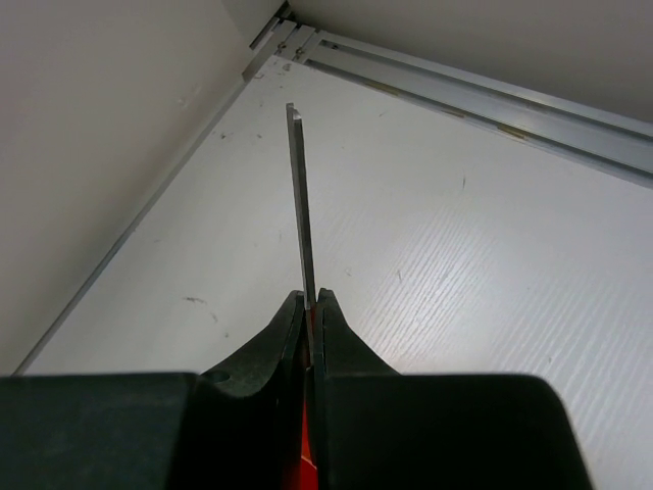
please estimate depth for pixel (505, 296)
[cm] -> 28.5 cm
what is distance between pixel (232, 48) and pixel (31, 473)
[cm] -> 49.0 cm
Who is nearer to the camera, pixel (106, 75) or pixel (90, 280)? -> Pixel (106, 75)
